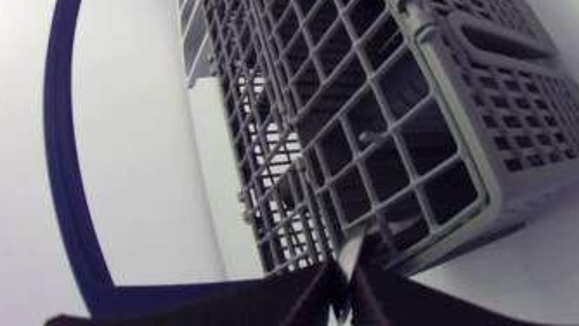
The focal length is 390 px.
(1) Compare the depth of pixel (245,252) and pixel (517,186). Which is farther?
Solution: pixel (245,252)
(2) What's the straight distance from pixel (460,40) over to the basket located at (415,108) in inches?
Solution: 1.1 inches
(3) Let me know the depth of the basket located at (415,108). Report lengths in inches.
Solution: 3.9 inches
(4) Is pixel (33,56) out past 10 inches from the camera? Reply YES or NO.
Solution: YES
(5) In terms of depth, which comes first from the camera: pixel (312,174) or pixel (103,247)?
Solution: pixel (312,174)
